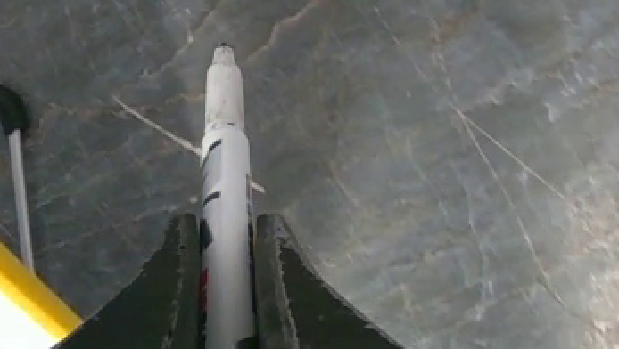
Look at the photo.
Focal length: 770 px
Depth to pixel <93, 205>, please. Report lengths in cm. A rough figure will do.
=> Estimated at 30 cm.
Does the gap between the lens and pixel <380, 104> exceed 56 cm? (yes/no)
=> no
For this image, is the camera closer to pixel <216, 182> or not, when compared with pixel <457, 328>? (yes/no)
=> yes
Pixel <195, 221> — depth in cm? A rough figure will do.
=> The depth is 14 cm.
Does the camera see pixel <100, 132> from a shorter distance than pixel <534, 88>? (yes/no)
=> no
